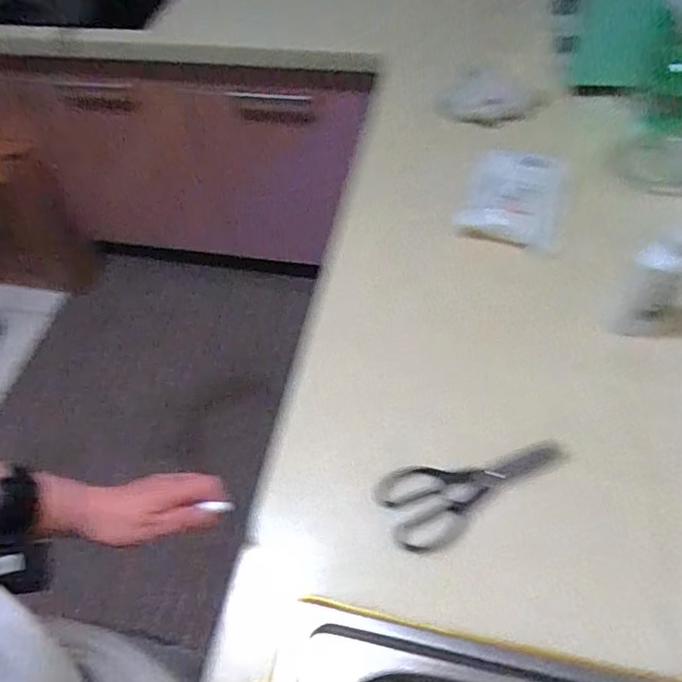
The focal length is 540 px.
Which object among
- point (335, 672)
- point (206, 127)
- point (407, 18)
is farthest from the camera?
point (206, 127)

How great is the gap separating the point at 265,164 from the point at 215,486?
3.704 ft

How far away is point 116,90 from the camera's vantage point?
1.214 metres

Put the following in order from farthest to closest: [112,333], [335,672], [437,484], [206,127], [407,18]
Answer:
[112,333]
[206,127]
[407,18]
[437,484]
[335,672]

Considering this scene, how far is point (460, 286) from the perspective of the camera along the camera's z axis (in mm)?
743

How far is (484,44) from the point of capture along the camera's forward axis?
1128 millimetres

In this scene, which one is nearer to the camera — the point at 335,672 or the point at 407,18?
the point at 335,672

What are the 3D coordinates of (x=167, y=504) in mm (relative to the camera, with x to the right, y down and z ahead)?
(-156, 147, 485)

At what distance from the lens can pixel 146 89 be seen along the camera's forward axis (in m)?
1.246

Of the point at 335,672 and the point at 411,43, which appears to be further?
the point at 411,43

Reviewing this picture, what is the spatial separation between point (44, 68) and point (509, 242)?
3.643 ft

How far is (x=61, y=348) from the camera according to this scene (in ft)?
5.536

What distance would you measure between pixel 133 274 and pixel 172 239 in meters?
0.168

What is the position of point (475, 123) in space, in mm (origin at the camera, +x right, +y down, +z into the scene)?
(218, -352, 873)

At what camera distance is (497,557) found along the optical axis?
53.4 cm

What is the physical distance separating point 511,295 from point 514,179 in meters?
0.179

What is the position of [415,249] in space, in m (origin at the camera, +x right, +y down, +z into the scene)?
(0.108, -0.133, 0.786)

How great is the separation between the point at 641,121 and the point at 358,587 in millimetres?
785

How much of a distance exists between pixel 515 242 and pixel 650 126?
12.34 inches

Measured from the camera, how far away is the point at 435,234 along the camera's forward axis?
0.792m

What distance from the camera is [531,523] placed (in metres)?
0.537

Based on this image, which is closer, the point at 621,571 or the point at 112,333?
the point at 621,571

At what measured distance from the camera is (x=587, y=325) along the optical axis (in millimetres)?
651
